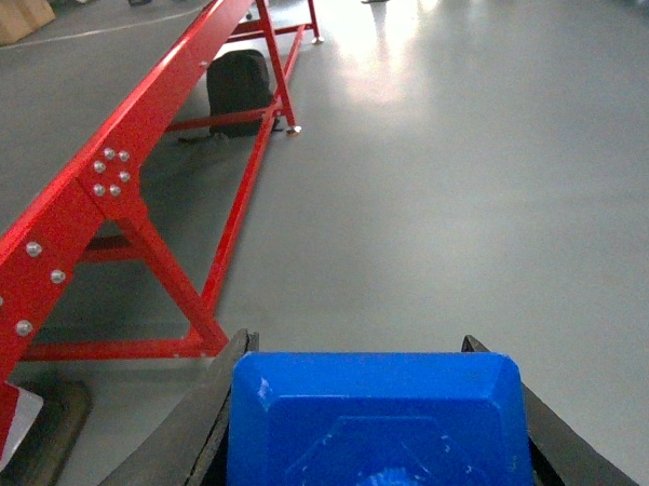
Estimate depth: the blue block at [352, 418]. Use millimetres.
That's 60 mm.

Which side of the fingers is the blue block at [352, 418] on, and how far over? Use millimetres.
That's 5 mm to the left.

